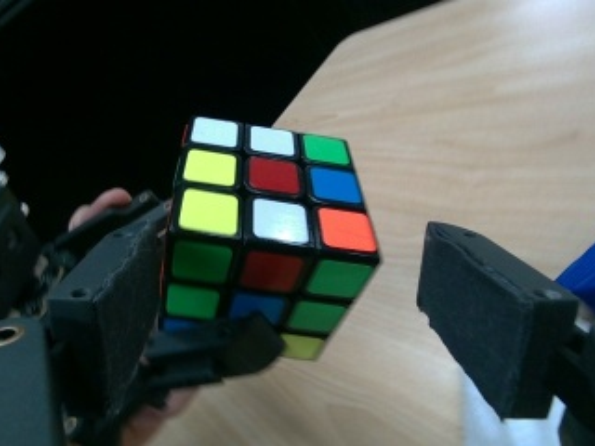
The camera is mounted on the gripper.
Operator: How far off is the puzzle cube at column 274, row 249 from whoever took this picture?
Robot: about 11 cm
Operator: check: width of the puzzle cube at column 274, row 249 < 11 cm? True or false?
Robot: true
